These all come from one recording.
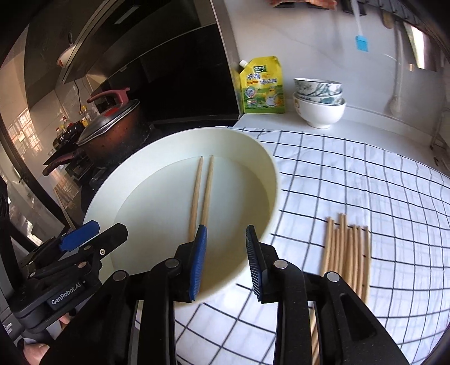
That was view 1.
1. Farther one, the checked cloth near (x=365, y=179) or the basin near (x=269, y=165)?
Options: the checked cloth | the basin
the checked cloth
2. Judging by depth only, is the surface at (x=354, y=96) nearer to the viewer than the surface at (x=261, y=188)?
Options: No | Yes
No
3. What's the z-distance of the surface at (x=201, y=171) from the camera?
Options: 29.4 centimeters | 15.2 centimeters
29.4 centimeters
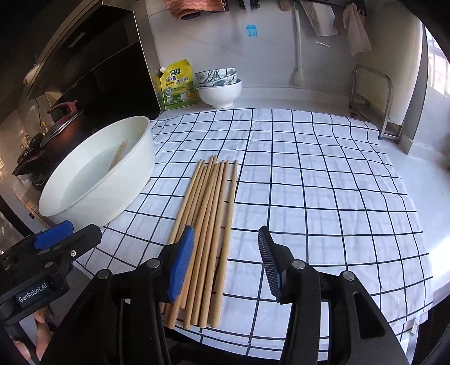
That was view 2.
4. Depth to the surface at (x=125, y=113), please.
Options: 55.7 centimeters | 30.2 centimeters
55.7 centimeters
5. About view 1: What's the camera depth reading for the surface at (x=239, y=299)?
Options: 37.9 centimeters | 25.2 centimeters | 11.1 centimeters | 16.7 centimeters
16.7 centimeters
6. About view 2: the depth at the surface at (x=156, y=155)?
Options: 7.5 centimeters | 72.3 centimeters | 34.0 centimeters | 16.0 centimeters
34.0 centimeters
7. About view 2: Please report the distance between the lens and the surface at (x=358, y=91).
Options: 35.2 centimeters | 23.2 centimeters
35.2 centimeters
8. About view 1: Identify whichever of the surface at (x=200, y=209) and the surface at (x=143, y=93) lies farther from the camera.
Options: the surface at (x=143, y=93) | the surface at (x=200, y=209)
the surface at (x=143, y=93)
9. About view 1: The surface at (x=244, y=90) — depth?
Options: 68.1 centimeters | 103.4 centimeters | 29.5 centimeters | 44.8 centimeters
44.8 centimeters
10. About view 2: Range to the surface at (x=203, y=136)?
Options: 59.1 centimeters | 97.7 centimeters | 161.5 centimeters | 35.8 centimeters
35.8 centimeters
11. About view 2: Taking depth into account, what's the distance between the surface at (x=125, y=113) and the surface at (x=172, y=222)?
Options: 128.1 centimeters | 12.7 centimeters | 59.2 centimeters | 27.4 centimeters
59.2 centimeters
